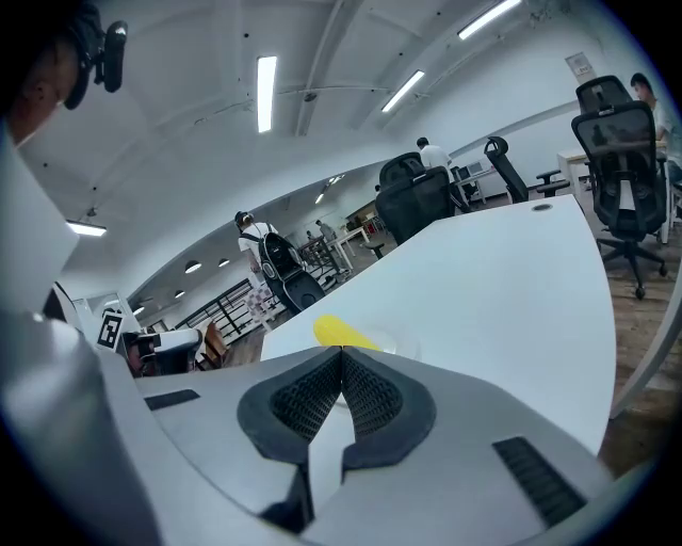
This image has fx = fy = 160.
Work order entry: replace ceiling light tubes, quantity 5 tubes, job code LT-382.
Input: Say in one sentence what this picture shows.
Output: A wide-angle view from a gripper shows its dark, textured jaws in front of a white table with a yellow object on it, in a large office-like room with chairs and people.
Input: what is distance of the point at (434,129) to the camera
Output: 2.90 meters.
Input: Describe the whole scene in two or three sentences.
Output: A gripper with dark, ridged jaws is in the foreground, just in front of a white table with a yellow object on it. Behind the table are black office chairs and several people, including one wearing a black backpack. The room has white walls and a pale ceiling with long, bright light fixtures.
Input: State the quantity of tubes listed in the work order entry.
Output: 5 tubes
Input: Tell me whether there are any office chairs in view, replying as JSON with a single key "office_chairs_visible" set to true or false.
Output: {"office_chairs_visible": true}
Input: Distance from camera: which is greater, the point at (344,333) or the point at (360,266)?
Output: The point at (360,266).
